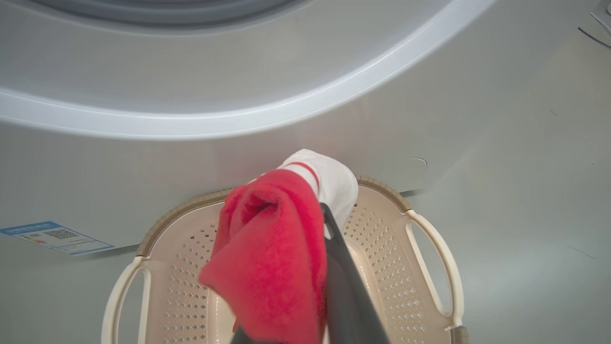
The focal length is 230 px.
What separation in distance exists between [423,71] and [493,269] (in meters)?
0.382

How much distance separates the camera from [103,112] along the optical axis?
15.5 cm

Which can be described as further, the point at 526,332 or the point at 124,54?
the point at 526,332

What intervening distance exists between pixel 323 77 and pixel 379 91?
0.044 m

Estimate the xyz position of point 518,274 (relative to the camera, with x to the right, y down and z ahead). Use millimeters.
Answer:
(361, 157, 380)

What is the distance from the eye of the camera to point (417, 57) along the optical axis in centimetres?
15.3

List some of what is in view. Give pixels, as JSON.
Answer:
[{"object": "red fabric", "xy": [272, 249]}, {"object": "basket", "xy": [429, 249]}, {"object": "blue sticker", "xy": [57, 237]}]

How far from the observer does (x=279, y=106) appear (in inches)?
7.17

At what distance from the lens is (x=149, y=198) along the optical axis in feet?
0.708

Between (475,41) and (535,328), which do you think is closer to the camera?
(475,41)

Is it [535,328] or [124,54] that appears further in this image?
[535,328]

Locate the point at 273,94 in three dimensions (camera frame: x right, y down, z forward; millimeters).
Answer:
(-24, -65, 172)

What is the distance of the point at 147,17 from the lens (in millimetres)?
120

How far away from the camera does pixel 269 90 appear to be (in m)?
0.168

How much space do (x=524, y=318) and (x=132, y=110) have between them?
0.567 metres

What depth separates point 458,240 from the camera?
38.8 centimetres

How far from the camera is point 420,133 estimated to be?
234mm

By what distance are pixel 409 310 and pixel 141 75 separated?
0.275 meters
